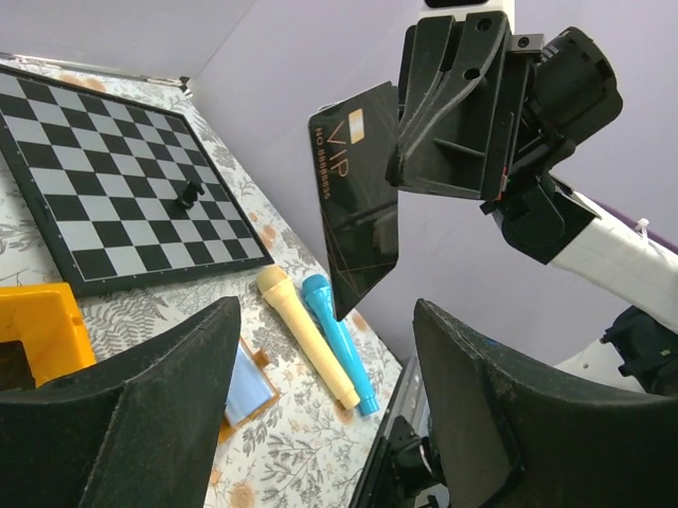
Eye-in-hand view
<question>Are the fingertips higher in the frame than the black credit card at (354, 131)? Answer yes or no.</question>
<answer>No.</answer>
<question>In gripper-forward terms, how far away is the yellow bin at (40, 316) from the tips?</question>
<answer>Around 0.085m.</answer>
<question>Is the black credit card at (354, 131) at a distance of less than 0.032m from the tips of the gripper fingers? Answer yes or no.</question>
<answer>No.</answer>
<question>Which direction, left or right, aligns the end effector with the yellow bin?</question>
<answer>Left.</answer>
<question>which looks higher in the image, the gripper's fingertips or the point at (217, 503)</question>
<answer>The gripper's fingertips.</answer>
